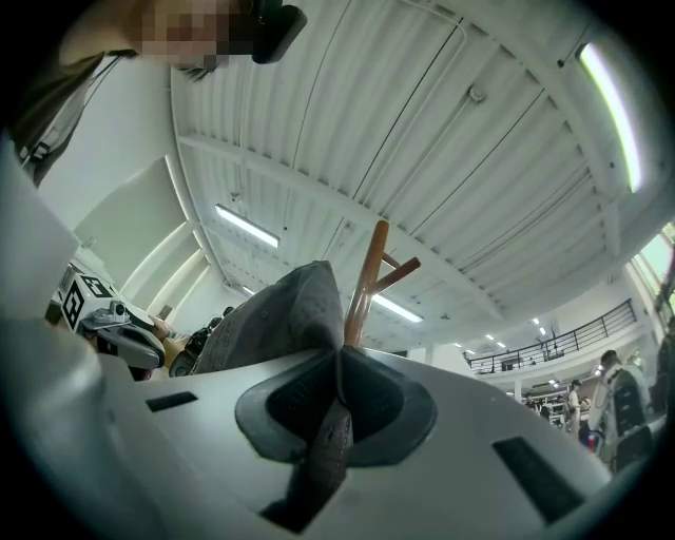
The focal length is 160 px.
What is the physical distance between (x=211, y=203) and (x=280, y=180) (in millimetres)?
2091

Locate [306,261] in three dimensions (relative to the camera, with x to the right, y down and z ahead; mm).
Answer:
(-557, -133, 2736)

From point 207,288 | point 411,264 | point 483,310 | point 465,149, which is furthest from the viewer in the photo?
point 207,288

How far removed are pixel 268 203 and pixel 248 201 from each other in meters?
0.420

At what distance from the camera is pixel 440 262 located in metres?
1.665

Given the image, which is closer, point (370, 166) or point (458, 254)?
point (370, 166)

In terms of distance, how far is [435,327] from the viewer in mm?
2884

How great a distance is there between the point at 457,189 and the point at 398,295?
1830mm

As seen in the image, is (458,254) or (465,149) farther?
(458,254)

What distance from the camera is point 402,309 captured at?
2.189m

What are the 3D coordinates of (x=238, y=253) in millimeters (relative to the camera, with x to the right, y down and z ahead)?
(-2412, -365, 3496)

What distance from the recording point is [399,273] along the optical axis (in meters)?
0.238

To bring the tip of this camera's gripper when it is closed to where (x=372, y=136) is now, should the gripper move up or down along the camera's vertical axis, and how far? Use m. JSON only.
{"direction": "up", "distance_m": 1.132}

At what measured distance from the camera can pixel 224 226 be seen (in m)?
2.903

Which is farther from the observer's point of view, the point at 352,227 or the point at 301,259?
the point at 301,259

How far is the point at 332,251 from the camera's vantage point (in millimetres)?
2298

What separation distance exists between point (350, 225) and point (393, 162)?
0.843 metres

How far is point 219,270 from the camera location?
4.455 meters

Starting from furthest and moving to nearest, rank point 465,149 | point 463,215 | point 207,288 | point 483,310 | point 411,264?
point 207,288
point 483,310
point 463,215
point 465,149
point 411,264

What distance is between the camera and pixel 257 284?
4.450 m

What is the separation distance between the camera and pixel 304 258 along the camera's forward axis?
271.8 cm

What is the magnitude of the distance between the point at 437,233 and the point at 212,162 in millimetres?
3149

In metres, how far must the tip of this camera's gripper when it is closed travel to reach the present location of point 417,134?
1.487

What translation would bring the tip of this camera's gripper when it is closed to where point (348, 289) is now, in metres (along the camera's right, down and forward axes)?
(0.196, 0.335, 2.825)

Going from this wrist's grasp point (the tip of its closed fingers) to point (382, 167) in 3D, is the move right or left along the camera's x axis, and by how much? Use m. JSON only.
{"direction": "right", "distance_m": 0.391}

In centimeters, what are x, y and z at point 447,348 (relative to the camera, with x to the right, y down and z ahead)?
(277.5, 203.2, 333.6)

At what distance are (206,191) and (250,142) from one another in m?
1.661
